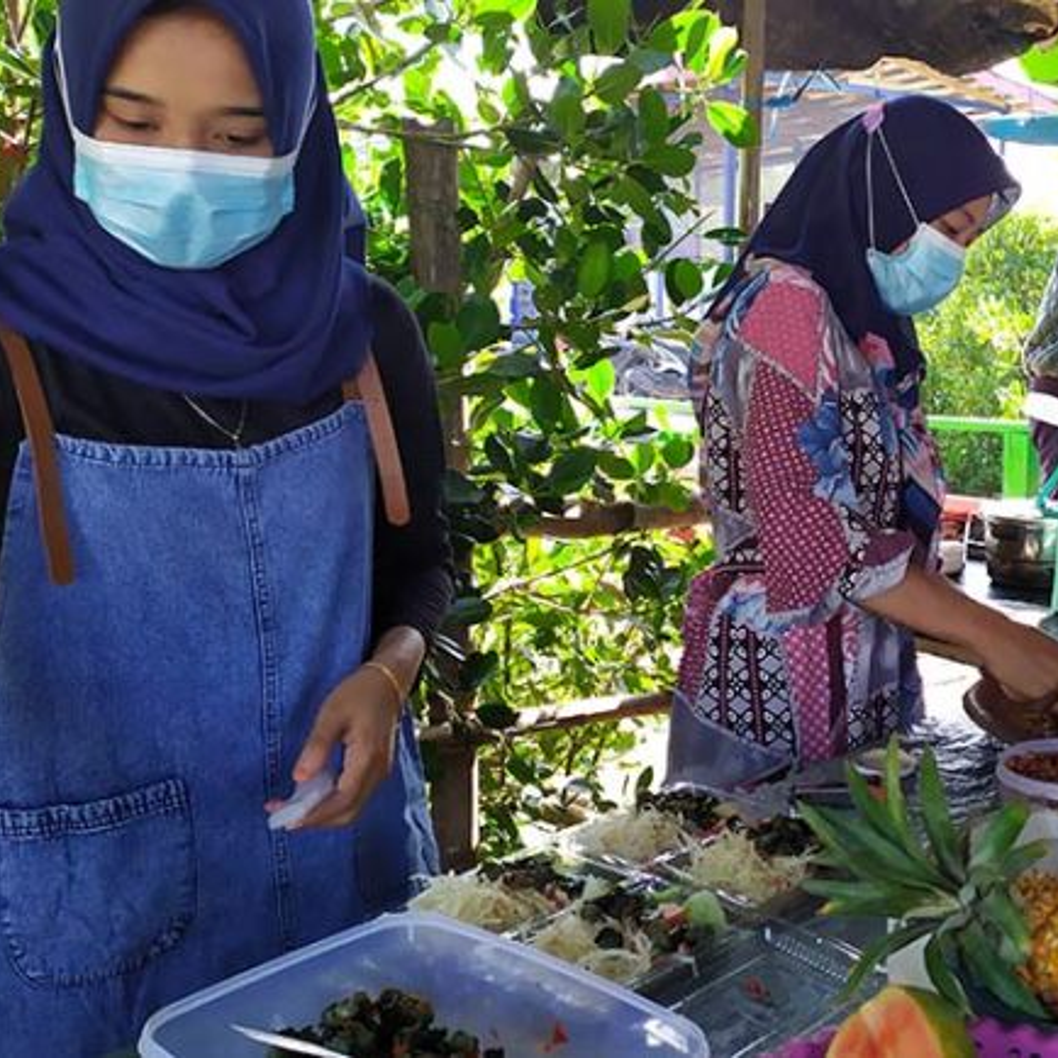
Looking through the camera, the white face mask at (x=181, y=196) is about 59.2in away.
